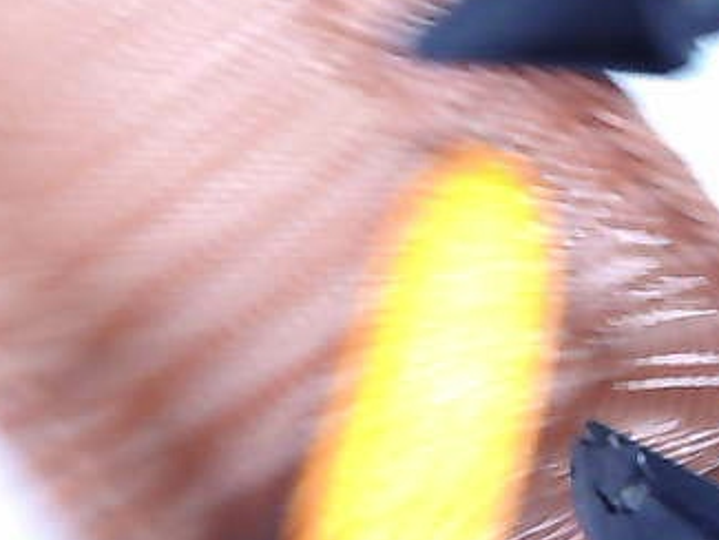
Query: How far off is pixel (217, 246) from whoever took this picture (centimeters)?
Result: I'd say 30.8 centimeters.
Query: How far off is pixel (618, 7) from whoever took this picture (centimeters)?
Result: I'd say 25.6 centimeters.
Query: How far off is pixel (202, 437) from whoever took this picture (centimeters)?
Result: I'd say 28.7 centimeters.
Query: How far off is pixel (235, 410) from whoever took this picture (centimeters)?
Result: I'd say 29.2 centimeters.
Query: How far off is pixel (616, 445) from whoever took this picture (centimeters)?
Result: I'd say 11.2 centimeters.
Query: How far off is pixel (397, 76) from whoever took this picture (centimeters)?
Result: I'd say 33.1 centimeters.
